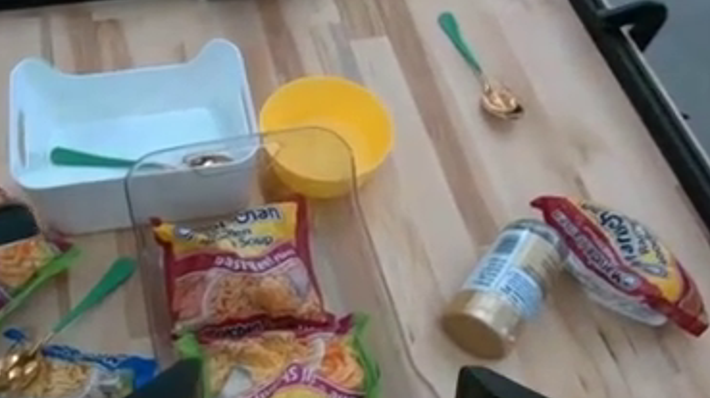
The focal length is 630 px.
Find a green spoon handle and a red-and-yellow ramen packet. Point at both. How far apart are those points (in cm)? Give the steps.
Green spoon handle: pixel (124, 268), depth: about 53.3 cm
Red-and-yellow ramen packet: pixel (239, 264), depth: about 46.4 cm
Offset across the image: about 10.3 cm
Depth offset = 53.3 - 46.4 = 6.9 cm
Distance = sqrt(offset across the image^2 + depth offset^2) = sqrt(10.3^2 + 6.9^2) = 12.4 cm
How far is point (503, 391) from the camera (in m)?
0.09
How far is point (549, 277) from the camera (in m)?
0.50
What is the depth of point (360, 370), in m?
0.46
